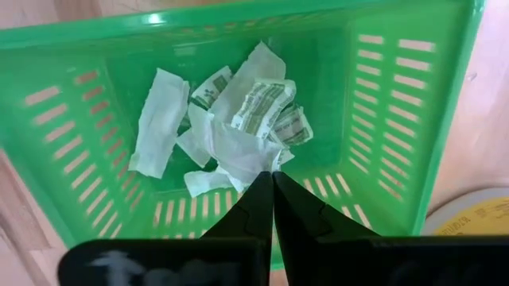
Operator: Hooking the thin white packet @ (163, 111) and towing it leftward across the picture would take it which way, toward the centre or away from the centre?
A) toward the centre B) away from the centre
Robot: B
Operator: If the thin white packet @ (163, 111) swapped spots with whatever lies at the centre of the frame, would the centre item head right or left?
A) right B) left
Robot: B
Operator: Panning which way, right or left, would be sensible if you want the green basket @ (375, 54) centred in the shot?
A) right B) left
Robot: A
